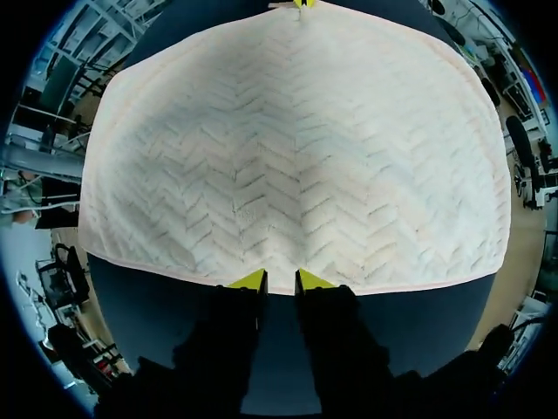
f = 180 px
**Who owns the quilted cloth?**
Can't tell from the photo.

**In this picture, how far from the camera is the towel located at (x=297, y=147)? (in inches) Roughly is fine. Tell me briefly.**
6 inches from the camera.

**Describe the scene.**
A pale quilted cloth with a zigzag pattern lies spread out on a dark surface, seen through a wide-angle lens. Black gripper fingers with yellow tips reach in from the bottom. A cluttered room with various equipment is visible around the edges.

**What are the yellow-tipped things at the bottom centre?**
Gripper fingers.

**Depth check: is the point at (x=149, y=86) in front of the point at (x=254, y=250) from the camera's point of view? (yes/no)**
No.

